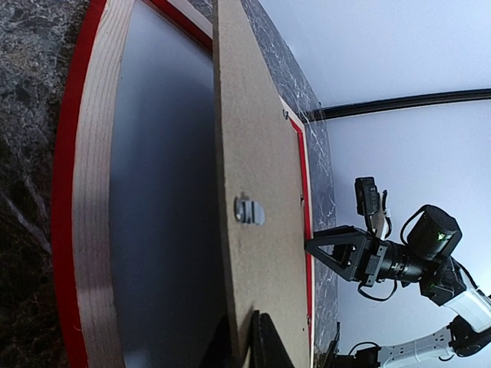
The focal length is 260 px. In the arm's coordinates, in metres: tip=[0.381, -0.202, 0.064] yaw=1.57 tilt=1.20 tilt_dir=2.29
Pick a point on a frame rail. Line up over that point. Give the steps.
Frame rail: at (92, 192)
Spot straight below the gripper: (149, 306)
Gap right in the image ≈ -0.040 m
Gap up in the image ≈ 0.051 m
Image right, in the arm's axes = (cos(yaw), sin(yaw)) = (cos(1.57), sin(1.57)) = (0.001, 1.000)
Image up, in the arm's axes = (-sin(yaw), cos(yaw)) = (-1.000, 0.001)
Move = gap right × image right + gap up × image up = -0.040 × (0.001, 1.000) + 0.051 × (-1.000, 0.001) = (-0.051, -0.040) m
New position = tip + move = (0.381, -0.202) + (-0.051, -0.040) = (0.330, -0.242) m
Length of the move = √((-0.051)² + (-0.040)²) = 0.065 m
Lined up before the move (within 0.02 m)? 0.065 ≥ 0.02, so no
